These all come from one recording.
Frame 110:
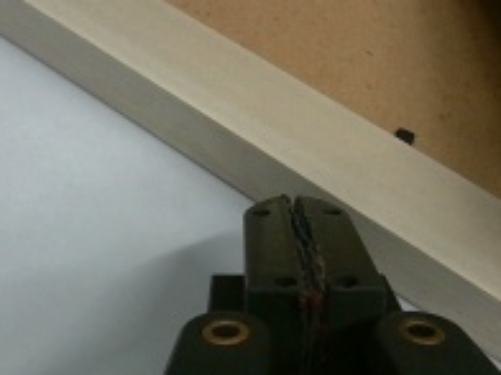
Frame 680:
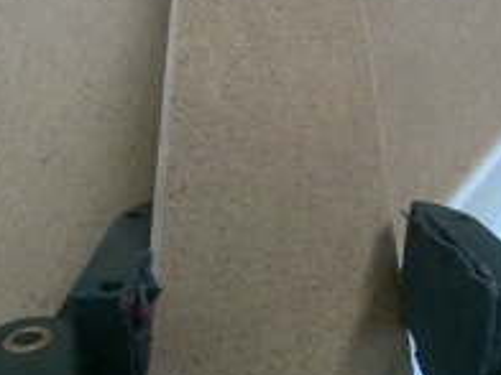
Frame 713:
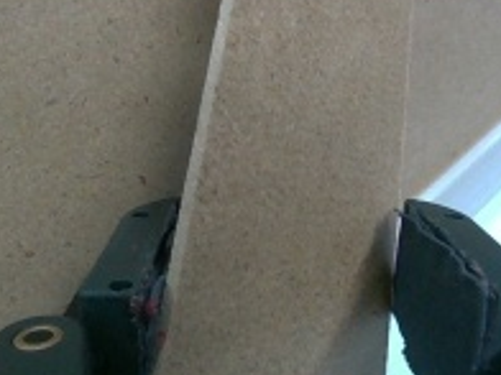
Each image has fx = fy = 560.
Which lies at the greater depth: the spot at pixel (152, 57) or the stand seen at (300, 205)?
The spot at pixel (152, 57)
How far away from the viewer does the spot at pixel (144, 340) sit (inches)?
3.0 inches
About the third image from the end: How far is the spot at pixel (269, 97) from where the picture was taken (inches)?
5.0 inches
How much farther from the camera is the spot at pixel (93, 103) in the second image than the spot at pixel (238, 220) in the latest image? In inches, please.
1.8 inches
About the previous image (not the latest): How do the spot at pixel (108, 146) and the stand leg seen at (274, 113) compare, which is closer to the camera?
The stand leg seen at (274, 113)
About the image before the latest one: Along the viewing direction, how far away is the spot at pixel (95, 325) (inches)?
2.8 inches
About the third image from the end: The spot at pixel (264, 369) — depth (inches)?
2.5 inches
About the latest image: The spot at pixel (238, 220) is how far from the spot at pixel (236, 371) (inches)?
0.9 inches
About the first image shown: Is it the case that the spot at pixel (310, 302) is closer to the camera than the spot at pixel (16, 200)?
Yes
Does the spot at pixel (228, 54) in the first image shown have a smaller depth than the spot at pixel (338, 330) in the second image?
No
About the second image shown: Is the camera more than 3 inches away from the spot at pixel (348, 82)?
Yes
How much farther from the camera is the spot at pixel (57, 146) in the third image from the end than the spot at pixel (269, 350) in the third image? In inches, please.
1.9 inches
